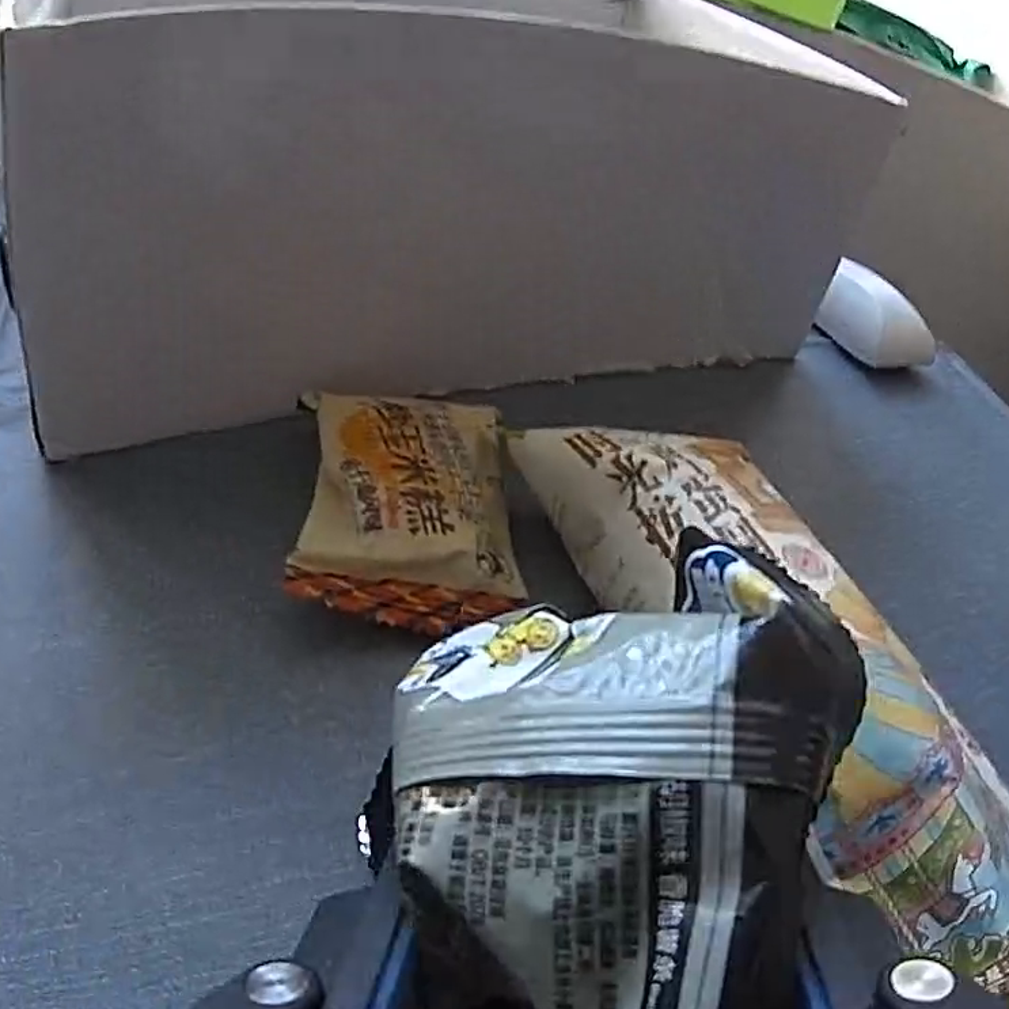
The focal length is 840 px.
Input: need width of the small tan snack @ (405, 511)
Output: about 0.047 m
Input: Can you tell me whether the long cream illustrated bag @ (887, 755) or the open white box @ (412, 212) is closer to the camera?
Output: the long cream illustrated bag
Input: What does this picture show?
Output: A gripper holds a black and silver snack packet above a dark grey surface, with two other packages and a pale box in front of it.
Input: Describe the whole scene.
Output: A black and silver packet is held close to the camera by a gripper at the bottom of the view. Beyond it, a small tan packet with an orange end and a longer cream bag with colourful illustrations lie on a dark surface. A large pale box stands behind them, with a smooth white object to its right.
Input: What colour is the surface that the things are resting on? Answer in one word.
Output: Grey
